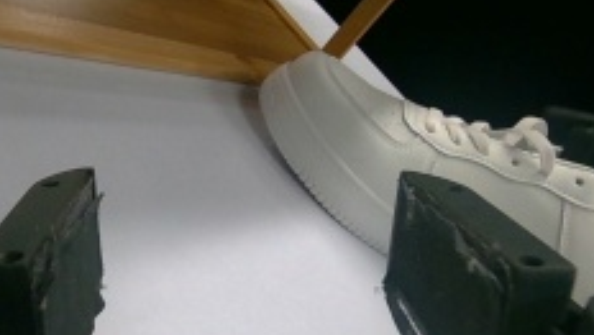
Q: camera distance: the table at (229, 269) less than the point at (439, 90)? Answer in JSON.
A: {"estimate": true}
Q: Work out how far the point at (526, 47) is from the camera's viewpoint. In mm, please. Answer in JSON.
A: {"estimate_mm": 1257}
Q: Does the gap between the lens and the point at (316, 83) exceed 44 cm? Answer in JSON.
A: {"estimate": false}
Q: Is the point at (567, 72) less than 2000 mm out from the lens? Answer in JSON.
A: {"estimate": true}
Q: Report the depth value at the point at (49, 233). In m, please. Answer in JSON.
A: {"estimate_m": 0.077}
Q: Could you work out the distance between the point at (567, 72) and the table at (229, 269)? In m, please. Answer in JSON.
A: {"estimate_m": 1.155}
